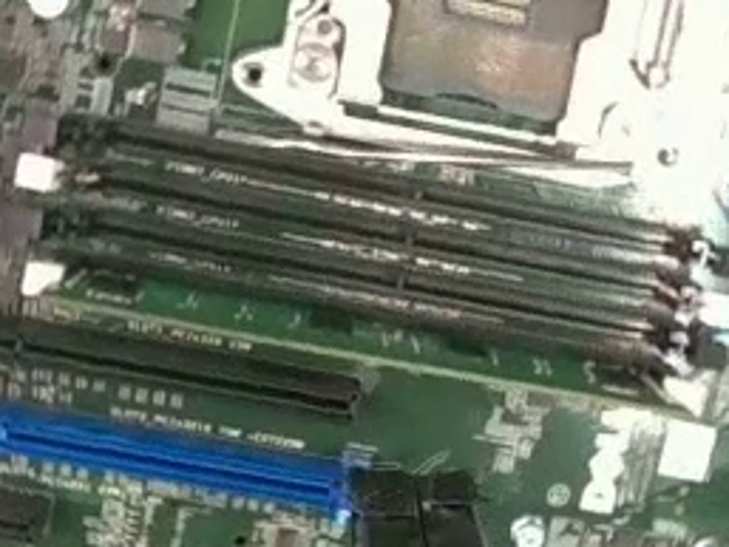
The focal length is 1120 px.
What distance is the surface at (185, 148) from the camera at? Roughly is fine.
The scene depth at the surface at (185, 148) is 10 inches.
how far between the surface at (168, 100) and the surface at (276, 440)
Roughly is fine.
The distance of the surface at (168, 100) from the surface at (276, 440) is about 3 inches.
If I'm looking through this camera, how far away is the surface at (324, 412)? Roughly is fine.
The estimated depth of the surface at (324, 412) from the camera is 10 inches.
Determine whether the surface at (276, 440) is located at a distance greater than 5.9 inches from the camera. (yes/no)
Yes
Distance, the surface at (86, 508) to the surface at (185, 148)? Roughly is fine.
Going straight from the surface at (86, 508) to the surface at (185, 148) covers 3 inches.
